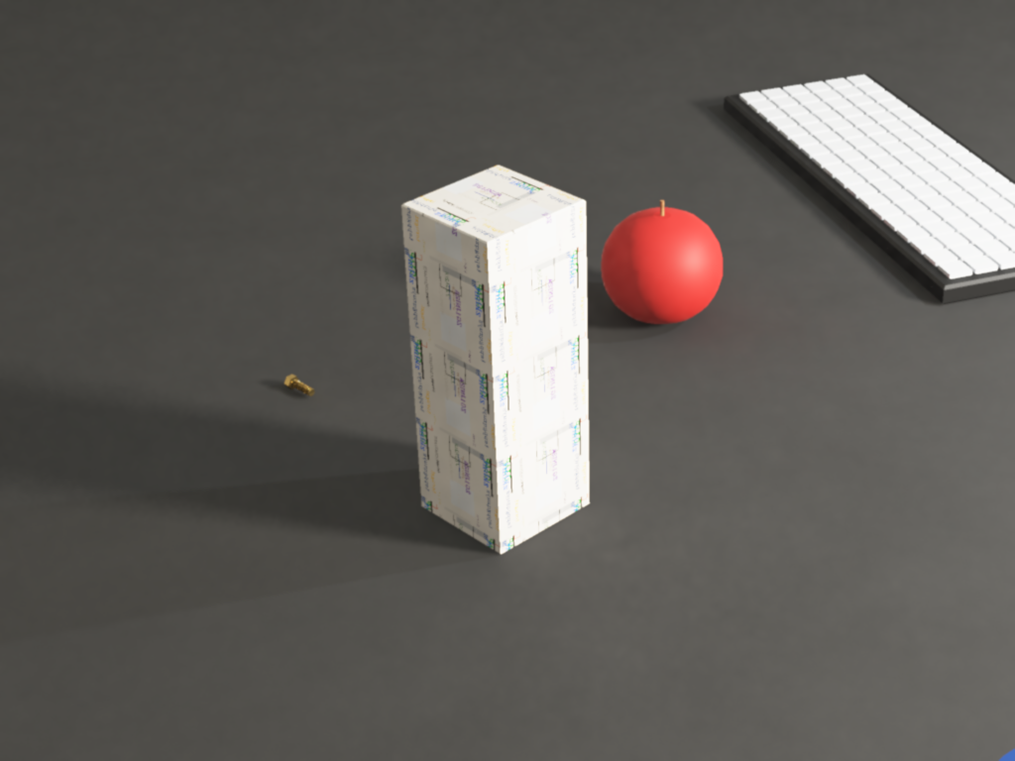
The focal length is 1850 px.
Find the distance between the keyboard located at (894, 179) and the camera. Tell me briefly.
Answer:
1348 mm.
dist the bolt located at (296, 384) to the spot at (663, 236)? Tell me briefly.
Answer:
247 mm
Where along the depth axis is the bolt located at (296, 384), counting from the camera? Answer in a sentence.
Answer:
It's roughly 1142 mm from the lens.
What's the camera depth reading for the spot at (539, 102)? Tell me briefly.
Answer:
Approximately 1538 mm.
What's the depth to the box located at (499, 353)? Answer in a sentence.
Answer:
The depth is 932 mm.
How far off is the spot at (402, 343) from whoever took this picture? Tell me briefly.
Answer:
Somewhere near 1194 mm.
depth from camera for the spot at (733, 522)
Tell me briefly.
Answer:
1010 mm, roughly.
